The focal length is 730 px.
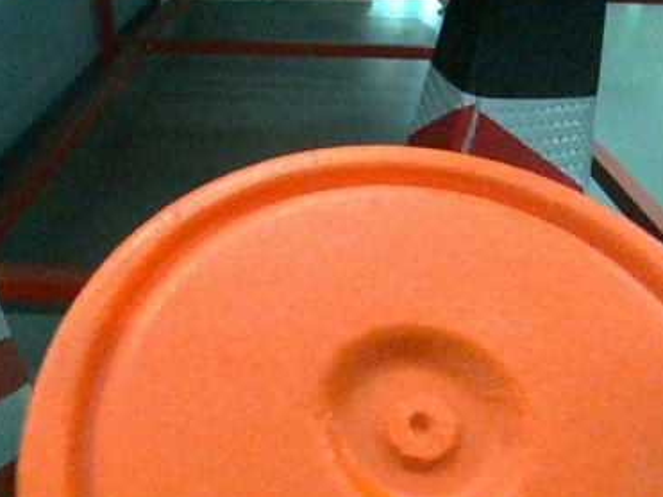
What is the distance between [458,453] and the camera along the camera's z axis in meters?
0.09

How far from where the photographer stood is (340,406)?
0.09 m

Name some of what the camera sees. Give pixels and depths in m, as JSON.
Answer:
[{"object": "orange round lid-like disc", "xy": [426, 444], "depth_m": 0.087}]

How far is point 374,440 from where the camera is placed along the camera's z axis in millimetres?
85

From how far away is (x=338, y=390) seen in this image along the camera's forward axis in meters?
0.09

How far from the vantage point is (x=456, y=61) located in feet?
1.86

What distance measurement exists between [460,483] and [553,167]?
51.8 cm

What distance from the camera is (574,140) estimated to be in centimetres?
57.6

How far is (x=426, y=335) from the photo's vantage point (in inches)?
3.53

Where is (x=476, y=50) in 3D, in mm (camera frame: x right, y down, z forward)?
(103, -144, 543)

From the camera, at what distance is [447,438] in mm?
88

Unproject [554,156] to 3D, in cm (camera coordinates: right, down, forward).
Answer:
(17.0, -7.1, 57.7)

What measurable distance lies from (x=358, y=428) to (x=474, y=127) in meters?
0.50

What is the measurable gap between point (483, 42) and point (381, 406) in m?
0.49
